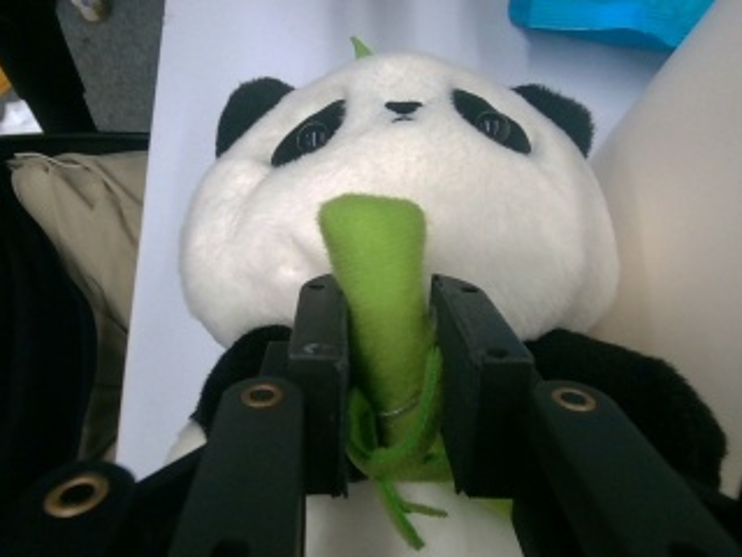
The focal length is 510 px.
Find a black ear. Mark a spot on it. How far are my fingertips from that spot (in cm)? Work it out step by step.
Where the fingertips would meet: at (378, 308), depth ~ 11.2 cm
Black ear: at (562, 110), depth ~ 17.9 cm
Ahead = object depth - fingertip depth = 17.9 - 11.2 = 6.7 cm
Right of the fingertips ~ 7.1 cm
Down from the fingertips ~ -6.6 cm
Straight-line distance = sqrt(ahead**2 + right**2 + down**2) = sqrt(6.7**2 + 7.1**2 + (-6.6)**2) = 11.8 cm
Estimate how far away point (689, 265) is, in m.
0.15
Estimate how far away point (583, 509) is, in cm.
5.4
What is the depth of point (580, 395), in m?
0.07
